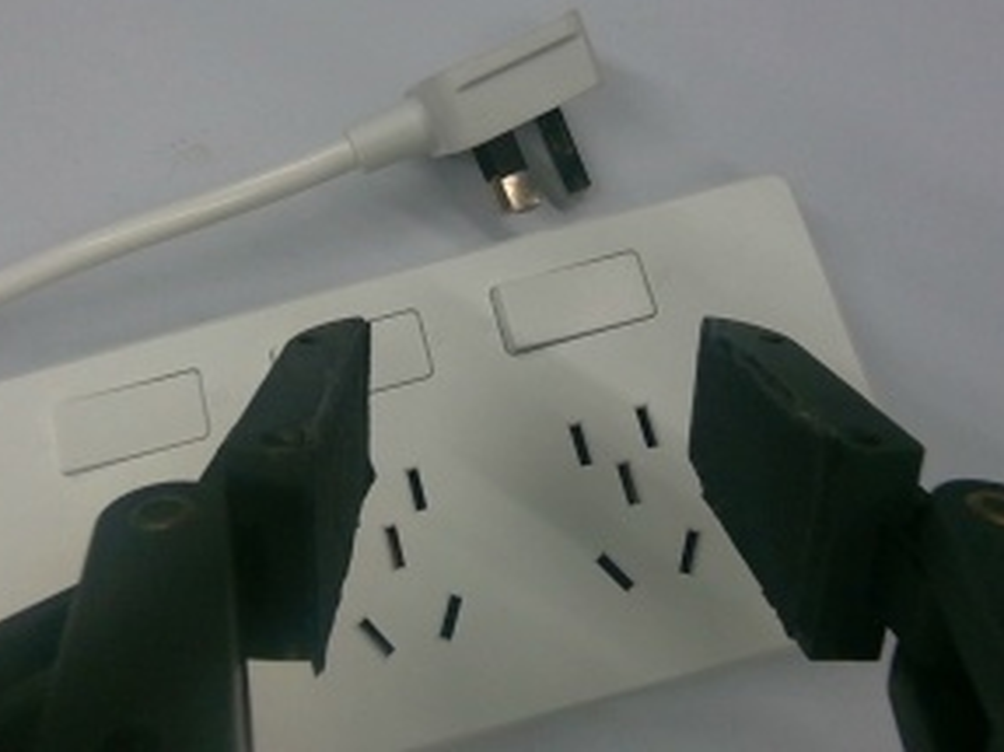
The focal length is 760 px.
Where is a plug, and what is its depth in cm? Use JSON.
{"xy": [498, 92], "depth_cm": 14.8}
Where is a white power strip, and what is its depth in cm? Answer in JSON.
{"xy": [550, 589], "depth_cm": 13.4}
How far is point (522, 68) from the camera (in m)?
0.148
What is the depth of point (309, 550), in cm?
7.0
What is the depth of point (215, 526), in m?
0.067
